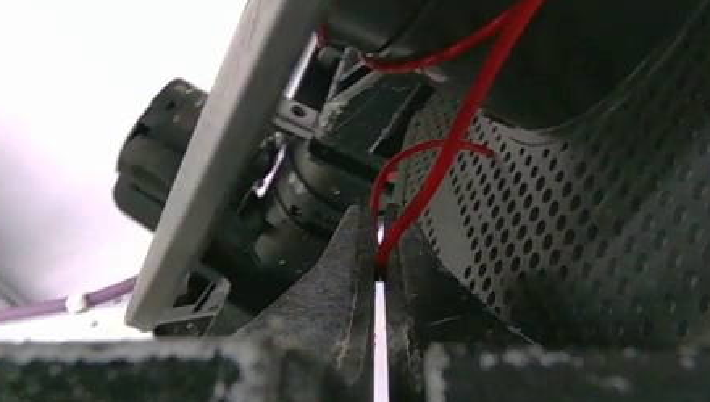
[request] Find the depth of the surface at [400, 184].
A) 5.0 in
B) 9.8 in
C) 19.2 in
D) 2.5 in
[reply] B
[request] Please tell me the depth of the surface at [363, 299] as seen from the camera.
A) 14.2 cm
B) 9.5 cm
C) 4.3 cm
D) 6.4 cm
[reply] B
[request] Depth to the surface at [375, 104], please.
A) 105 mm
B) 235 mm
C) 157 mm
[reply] B
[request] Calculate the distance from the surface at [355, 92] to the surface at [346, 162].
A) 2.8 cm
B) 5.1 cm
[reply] A
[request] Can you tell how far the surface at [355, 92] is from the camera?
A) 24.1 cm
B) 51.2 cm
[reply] A
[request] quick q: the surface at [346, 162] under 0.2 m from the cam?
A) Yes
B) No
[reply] B
